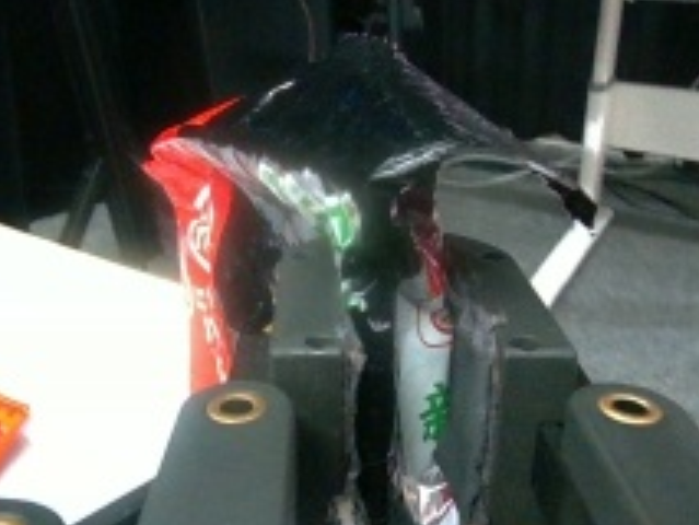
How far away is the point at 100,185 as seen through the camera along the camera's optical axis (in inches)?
66.56

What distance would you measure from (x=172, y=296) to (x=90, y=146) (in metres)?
1.261

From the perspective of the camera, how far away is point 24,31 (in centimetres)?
149.7

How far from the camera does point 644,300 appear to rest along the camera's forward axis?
1569 mm

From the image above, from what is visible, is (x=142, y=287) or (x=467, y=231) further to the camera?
(x=467, y=231)

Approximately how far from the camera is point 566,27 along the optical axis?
2016 mm

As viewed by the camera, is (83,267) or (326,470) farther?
(83,267)

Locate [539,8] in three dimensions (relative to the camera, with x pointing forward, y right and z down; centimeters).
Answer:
(202.2, 53.1, -71.4)

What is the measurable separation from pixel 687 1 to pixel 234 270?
1.839 meters

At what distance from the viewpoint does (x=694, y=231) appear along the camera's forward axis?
1791mm

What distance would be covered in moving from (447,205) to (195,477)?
76.32 inches

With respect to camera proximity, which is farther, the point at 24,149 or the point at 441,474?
the point at 24,149

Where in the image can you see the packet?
[349,146]

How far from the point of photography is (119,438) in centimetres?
44.5

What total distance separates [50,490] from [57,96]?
139.4cm

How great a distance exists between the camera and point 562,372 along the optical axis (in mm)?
79

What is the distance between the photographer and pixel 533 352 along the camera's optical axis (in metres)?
0.078

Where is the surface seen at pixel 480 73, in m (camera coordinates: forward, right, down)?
(2.218, 0.401, -0.582)
